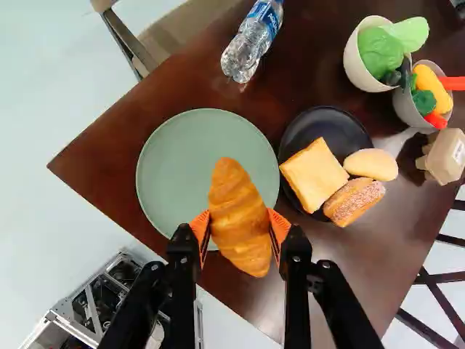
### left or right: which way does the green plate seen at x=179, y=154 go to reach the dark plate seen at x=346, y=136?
right

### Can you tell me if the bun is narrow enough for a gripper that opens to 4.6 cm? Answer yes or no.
no

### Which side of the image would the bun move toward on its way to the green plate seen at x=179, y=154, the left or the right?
left

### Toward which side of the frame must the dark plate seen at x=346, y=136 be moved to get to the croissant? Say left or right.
left

